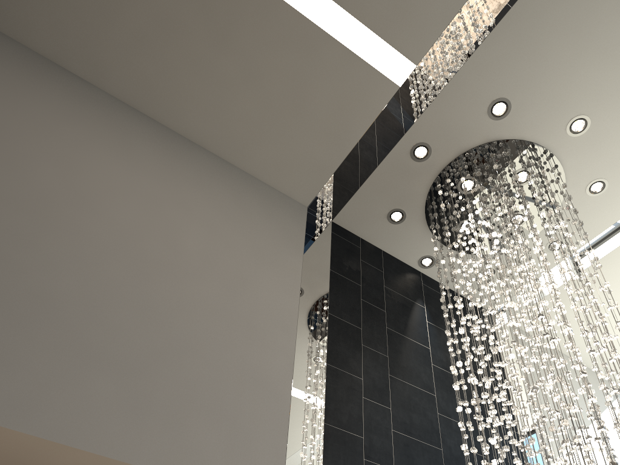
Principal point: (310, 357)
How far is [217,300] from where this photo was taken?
12.9ft

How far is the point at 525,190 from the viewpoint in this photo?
497 centimetres

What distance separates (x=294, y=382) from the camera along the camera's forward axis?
3.93 meters

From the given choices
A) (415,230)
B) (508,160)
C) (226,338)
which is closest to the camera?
(226,338)

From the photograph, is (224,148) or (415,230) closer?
(224,148)

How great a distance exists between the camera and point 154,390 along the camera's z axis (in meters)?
3.24

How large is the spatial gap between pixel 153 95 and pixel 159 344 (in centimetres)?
239

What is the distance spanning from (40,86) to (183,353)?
2472mm

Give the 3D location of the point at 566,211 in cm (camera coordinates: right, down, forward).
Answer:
(252, -144, 513)

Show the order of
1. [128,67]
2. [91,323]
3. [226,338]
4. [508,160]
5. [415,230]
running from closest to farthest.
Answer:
[91,323] < [226,338] < [128,67] < [508,160] < [415,230]

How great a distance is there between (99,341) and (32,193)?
3.88 feet

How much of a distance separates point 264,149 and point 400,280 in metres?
1.90

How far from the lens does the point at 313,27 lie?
13.0 feet

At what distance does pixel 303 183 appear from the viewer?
503cm

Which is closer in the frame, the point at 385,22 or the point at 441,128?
the point at 385,22

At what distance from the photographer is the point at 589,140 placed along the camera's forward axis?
14.9 ft

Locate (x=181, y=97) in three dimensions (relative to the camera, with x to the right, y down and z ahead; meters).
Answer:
(-1.09, -2.21, 4.43)

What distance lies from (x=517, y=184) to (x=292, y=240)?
205 centimetres

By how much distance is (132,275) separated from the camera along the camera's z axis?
360cm

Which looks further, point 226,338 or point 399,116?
point 399,116

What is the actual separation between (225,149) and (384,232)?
1.79 m

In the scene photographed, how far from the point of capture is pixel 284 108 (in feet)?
14.6

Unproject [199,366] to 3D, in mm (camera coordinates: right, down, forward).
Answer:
(-745, 59, 3520)
